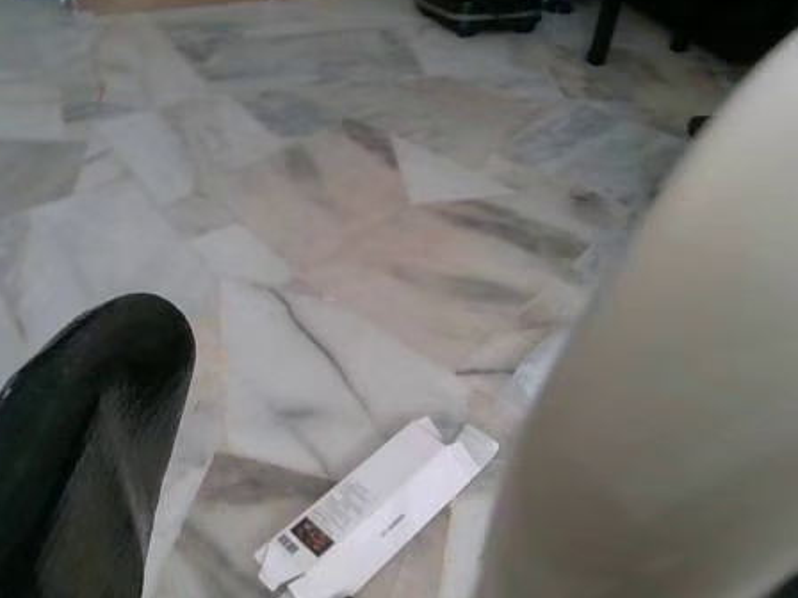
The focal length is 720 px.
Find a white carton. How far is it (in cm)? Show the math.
Pixel: (335, 547)
Edges: (343, 477), (404, 544)
Size in the image = sqrt((404 - 343)^2 + (544 - 477)^2) = 91 px
Actual size ≈ 10.7 cm
Depth = focal length * actual size / size in the image = 720 * 10.7 / 91 = 84.7 cm
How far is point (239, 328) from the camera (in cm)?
110.3
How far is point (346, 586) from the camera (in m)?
0.795
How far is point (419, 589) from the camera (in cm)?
82.2
